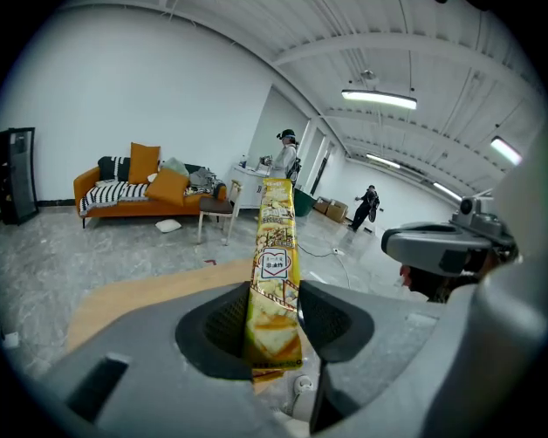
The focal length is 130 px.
A string stretched from the wrapper at pixel (277, 246) to the spot at (256, 175) would measure 2.06 meters.
By my estimate, the wrapper at pixel (277, 246) is 0.10 meters from the camera.
From the lens, the spot at (181, 265) is about 0.95 meters away.
